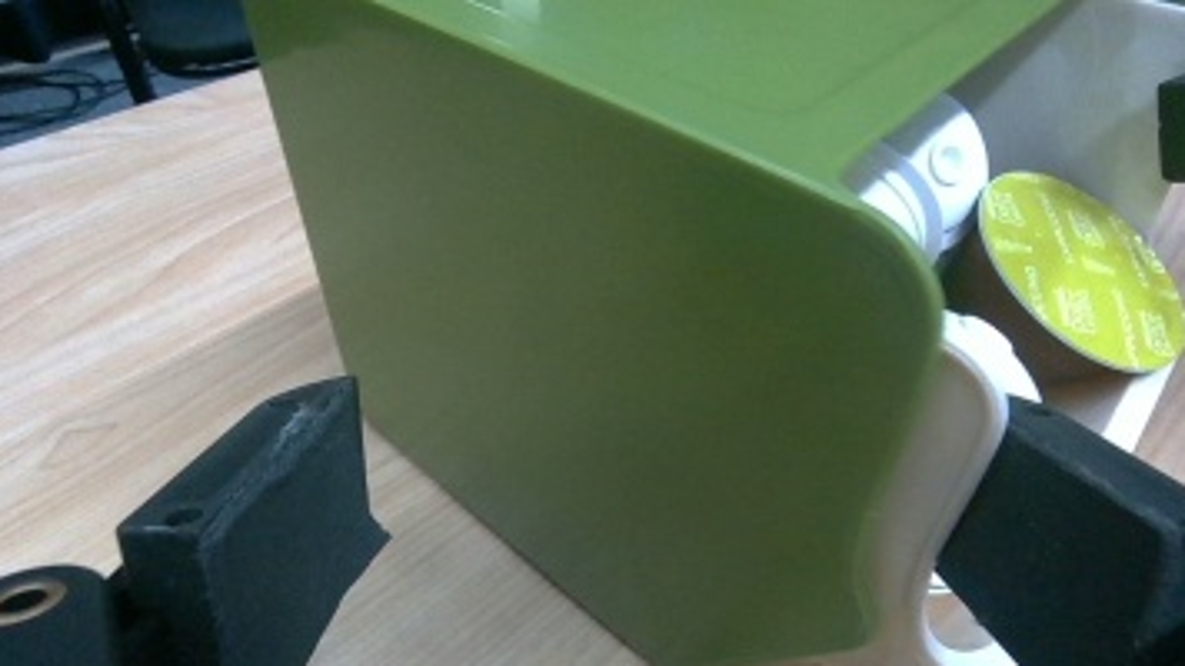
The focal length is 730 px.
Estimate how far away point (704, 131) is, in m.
0.084
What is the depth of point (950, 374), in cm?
7.3
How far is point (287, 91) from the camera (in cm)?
14.5
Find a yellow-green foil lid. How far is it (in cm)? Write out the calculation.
Location: (1080, 271)
Edges: (993, 181), (1170, 358)
Span in pixels = √((1170 - 993)² + (358 - 181)²) = 250 px
Real span ≈ 5.4 cm
Depth = focal length × real span / span in pixels = 730 × 5.4 / 250 = 15.8 cm
